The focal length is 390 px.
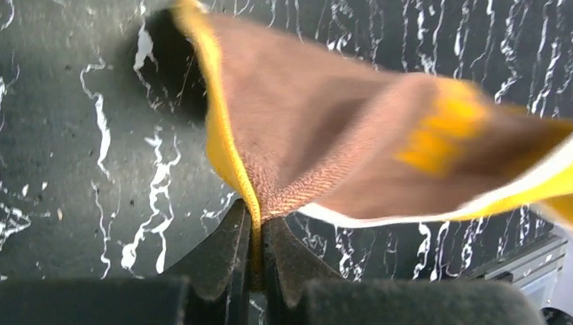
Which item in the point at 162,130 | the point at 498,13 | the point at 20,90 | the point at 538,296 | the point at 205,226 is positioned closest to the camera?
the point at 20,90

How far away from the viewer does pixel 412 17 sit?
1.356 ft

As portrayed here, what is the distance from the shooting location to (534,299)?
77.5 centimetres

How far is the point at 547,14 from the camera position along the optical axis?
561 millimetres

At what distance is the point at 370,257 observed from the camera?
18.46 inches

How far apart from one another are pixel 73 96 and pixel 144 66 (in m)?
0.053

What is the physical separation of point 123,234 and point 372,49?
0.956 feet

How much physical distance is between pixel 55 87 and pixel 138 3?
0.268 feet

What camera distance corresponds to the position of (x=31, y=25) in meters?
0.229

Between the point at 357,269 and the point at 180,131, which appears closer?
the point at 180,131

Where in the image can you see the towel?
(310, 129)

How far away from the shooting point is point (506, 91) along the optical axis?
0.548 meters

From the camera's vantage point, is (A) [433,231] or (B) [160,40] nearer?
(B) [160,40]

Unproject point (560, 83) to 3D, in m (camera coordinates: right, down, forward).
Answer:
(0.433, -0.126, 0.628)

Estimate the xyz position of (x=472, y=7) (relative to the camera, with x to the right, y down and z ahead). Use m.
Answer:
(0.221, -0.185, 0.465)

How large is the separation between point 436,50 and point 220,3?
271 mm

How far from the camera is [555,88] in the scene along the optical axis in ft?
2.051

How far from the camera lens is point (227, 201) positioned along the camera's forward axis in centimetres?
34.0
